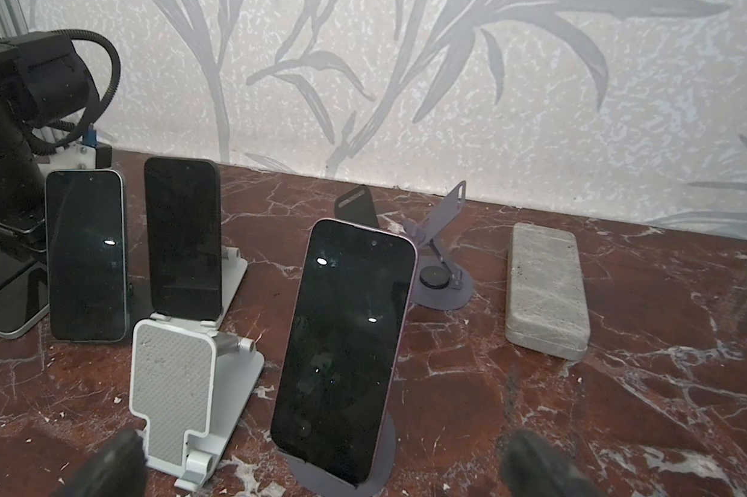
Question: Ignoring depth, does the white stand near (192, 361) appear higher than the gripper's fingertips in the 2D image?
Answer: Yes.

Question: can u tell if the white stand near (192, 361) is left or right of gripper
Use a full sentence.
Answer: Relative to the end effector, the white stand near (192, 361) falls on the left.

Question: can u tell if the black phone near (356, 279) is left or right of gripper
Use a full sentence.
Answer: Relative to the end effector, the black phone near (356, 279) falls on the right.

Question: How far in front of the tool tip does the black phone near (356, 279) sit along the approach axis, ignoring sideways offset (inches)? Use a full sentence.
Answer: Along the tool axis, the black phone near (356, 279) sits beyond the tool tip by 5.8 inches.

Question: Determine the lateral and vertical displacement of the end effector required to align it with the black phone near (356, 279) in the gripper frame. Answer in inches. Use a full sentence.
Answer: In the gripper's own frame, pointing the fingers straight at the black phone near (356, 279) calls for a shift of 0.8 inches to the right and 2.3 inches down.

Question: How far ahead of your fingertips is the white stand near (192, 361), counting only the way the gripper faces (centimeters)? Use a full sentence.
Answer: Looking down the gripper's axis, the fingertips are behind the white stand near (192, 361) by 14.2 centimeters.

